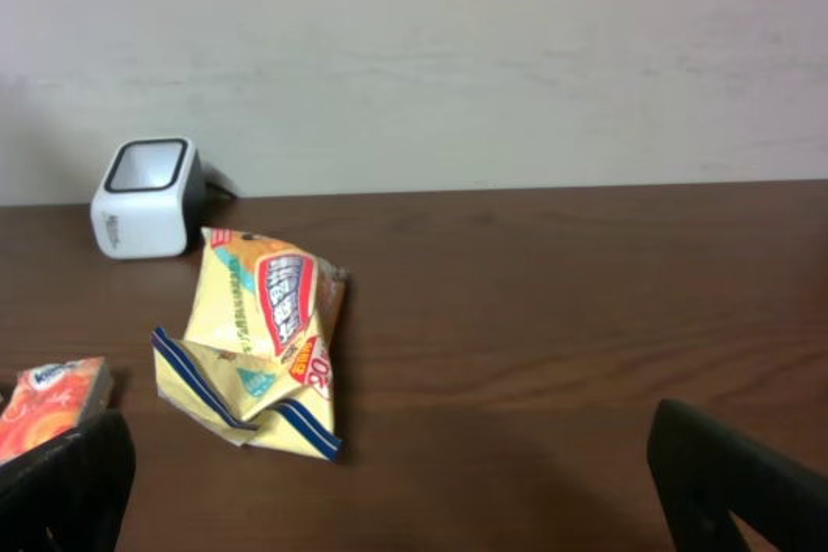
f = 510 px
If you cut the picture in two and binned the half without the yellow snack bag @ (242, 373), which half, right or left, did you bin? Right.
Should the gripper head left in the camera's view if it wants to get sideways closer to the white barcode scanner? Yes.
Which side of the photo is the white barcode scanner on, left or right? Left.
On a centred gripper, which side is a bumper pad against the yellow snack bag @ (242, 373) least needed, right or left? Right.
